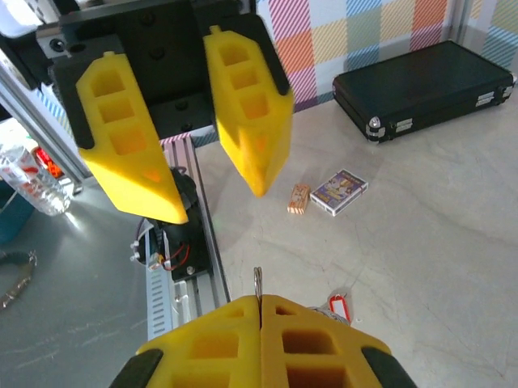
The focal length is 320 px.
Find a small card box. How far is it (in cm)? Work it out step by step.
Pixel: (338, 191)
Endpoints: (329, 179), (349, 204)
Apparent size = sqrt((349 - 329)^2 + (204 - 179)^2) = 32 px
Physical size ≈ 6.0 cm
Depth = focal length * physical size / apparent size = 320 * 6.0 / 32 = 60.0 cm
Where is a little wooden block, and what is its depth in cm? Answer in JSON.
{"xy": [300, 198], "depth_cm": 58.3}
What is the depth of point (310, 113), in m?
0.777
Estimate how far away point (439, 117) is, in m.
0.627
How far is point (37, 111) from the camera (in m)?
0.681
